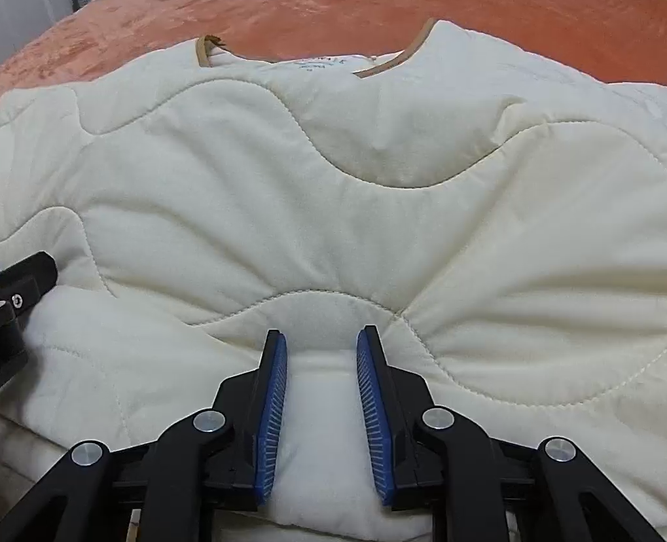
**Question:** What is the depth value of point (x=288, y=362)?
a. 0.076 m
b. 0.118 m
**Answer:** b

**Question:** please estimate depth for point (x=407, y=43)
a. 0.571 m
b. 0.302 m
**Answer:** b

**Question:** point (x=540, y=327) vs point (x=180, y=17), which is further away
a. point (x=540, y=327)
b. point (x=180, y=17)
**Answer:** b

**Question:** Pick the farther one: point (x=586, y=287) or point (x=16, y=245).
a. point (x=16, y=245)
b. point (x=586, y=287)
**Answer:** a

